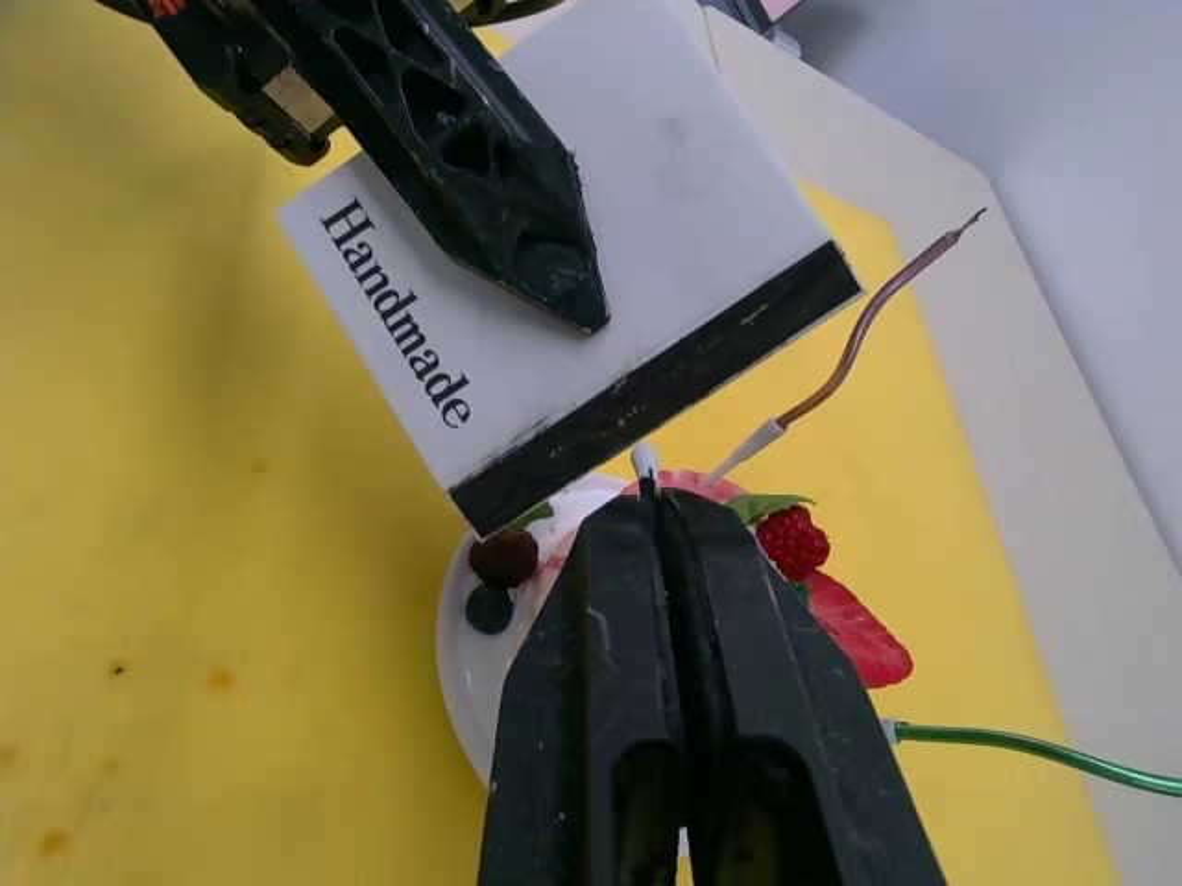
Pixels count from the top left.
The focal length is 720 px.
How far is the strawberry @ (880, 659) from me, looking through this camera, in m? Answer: Its depth is about 0.179 m.
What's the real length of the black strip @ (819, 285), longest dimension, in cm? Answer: 8.2 cm or so.
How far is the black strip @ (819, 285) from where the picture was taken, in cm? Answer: It's roughly 12.5 cm from the lens.
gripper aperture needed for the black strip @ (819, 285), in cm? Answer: About 1.0 cm.
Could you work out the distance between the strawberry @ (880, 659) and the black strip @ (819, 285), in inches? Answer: About 4.1 in.
